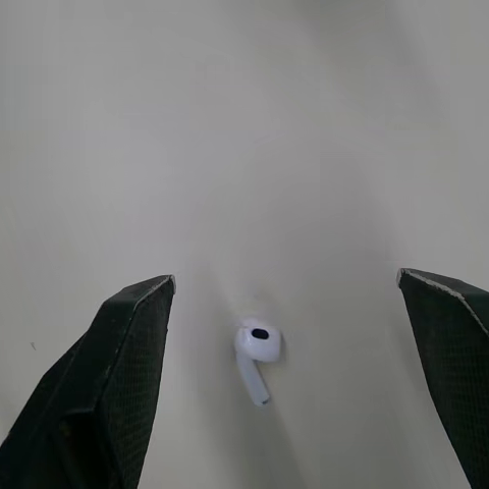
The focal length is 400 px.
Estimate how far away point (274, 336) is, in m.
0.150
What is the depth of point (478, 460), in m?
0.068
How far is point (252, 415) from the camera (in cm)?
15.0
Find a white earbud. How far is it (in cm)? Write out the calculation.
Location: (258, 341)
Edge pixels: (247, 389), (263, 321)
Span in pixels = √((263 - 247)² + (389 - 321)²) = 70 px
Real span ≈ 2.6 cm
Depth = focal length × real span / span in pixels = 400 × 2.6 / 70 = 14.9 cm
